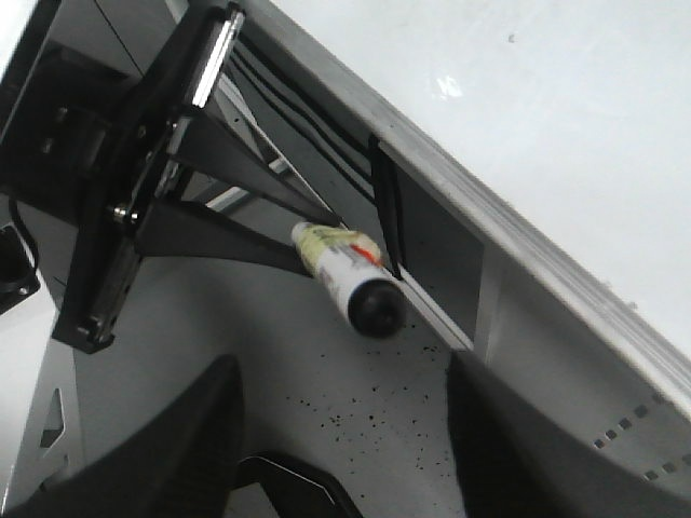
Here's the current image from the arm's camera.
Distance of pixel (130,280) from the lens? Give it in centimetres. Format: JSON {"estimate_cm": 21.3}
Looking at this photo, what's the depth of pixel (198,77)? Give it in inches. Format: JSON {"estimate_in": 7.9}
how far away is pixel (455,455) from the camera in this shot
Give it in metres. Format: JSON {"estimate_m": 0.112}
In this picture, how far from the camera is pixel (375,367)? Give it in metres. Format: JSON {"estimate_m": 1.128}
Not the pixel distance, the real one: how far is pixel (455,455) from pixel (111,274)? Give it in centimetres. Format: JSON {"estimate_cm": 15.2}
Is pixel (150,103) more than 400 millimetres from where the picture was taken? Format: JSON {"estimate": false}
